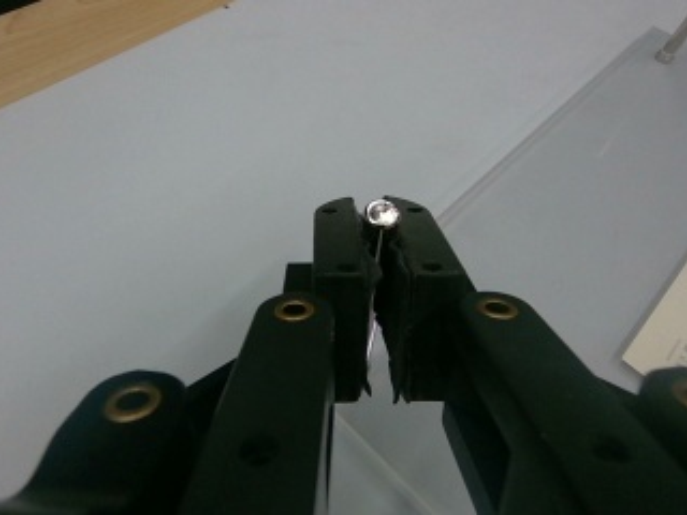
> Using depth, how far is pixel (x=595, y=144) from pixel (x=608, y=43)? Round it. Tell me briefly.
Pixel (x=608, y=43) lies at a distance from pixel (x=595, y=144) of about 8 centimeters.
> Determine whether pixel (x=595, y=144) is located at a distance greater than 43 centimeters from the camera. (yes/no)
no
> Report the point-to-point distance between pixel (x=685, y=155) and pixel (x=202, y=209). Round it. Tell me briefly.
As the crow flies, pixel (x=685, y=155) to pixel (x=202, y=209) is 20 centimeters.
